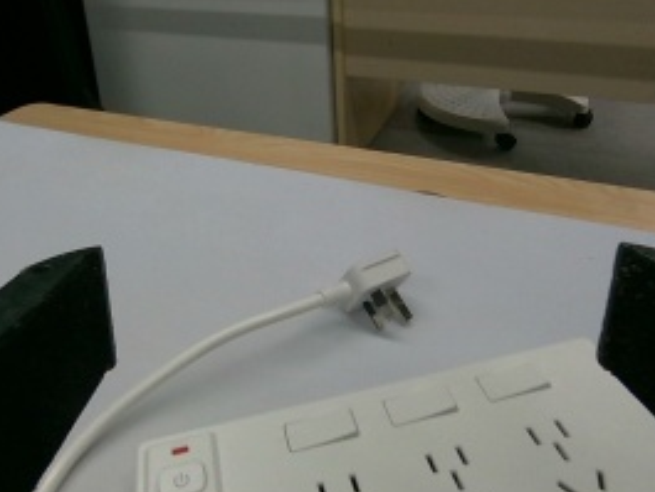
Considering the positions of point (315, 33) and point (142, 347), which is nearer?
point (142, 347)

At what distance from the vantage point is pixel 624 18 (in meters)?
1.176

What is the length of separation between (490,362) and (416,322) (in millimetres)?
63

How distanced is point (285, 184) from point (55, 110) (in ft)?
1.223

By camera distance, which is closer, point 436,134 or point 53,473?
point 53,473

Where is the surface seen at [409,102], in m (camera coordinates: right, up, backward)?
(0.317, 0.562, -2.098)

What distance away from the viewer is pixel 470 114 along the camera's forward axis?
5.862 ft

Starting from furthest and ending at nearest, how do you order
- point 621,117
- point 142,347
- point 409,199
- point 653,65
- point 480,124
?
point 621,117 → point 480,124 → point 653,65 → point 409,199 → point 142,347

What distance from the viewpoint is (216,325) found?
31.4 centimetres

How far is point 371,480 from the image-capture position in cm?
20.8

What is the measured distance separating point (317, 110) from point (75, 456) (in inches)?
53.56

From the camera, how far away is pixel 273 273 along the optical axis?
35.0 centimetres

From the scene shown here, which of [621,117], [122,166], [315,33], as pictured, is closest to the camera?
[122,166]

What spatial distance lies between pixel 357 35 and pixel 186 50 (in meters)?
0.498

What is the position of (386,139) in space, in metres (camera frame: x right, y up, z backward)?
(0.205, 0.371, -1.870)

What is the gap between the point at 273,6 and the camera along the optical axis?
54.27 inches

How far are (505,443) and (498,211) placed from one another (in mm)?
214

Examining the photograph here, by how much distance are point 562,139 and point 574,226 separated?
1.591 m

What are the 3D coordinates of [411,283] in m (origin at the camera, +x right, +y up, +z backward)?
(0.052, -0.023, -0.337)

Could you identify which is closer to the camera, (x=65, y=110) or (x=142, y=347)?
(x=142, y=347)

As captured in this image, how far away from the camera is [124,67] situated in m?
1.595

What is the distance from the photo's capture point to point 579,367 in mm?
248

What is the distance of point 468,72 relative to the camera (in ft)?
4.425
